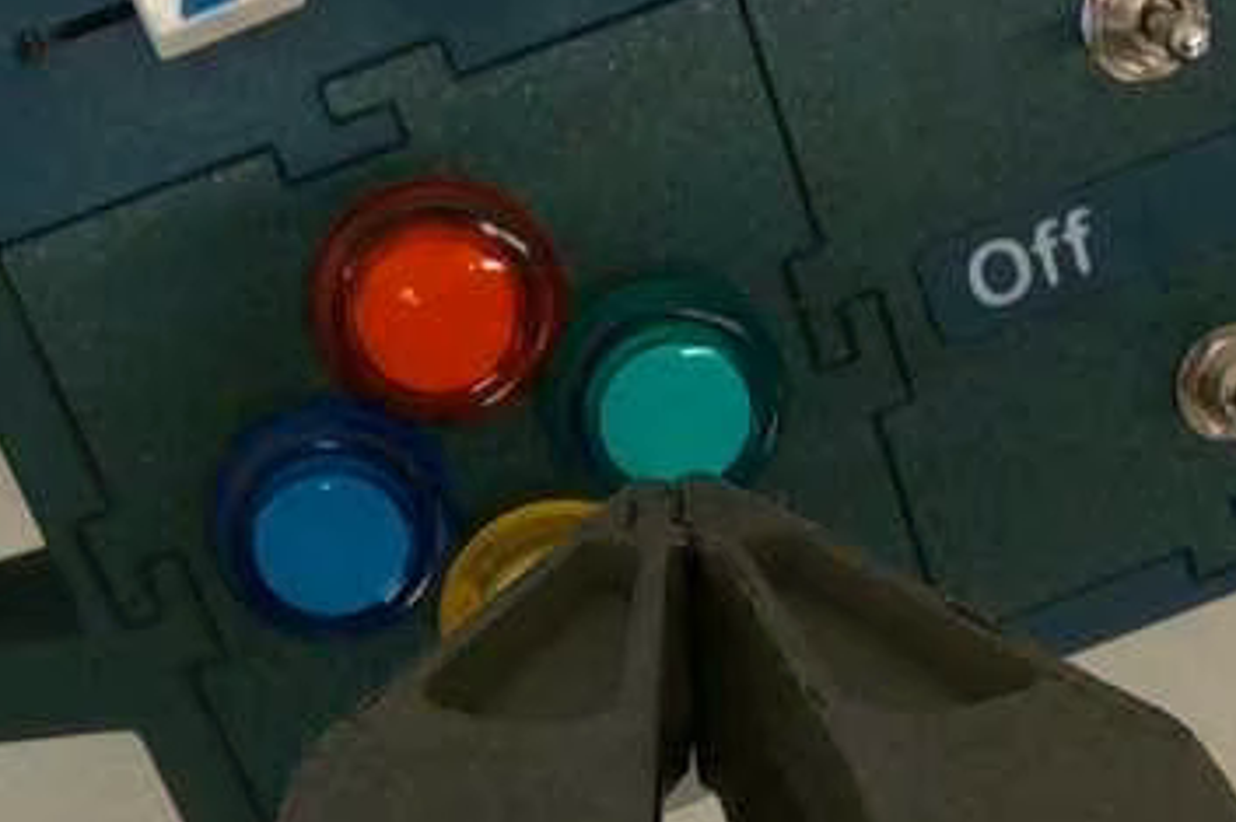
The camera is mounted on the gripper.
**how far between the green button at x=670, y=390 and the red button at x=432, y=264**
0.034 meters

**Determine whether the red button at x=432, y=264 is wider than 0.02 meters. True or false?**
true

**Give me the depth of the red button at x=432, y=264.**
0.188 meters

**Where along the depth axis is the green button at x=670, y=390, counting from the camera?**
0.195 meters

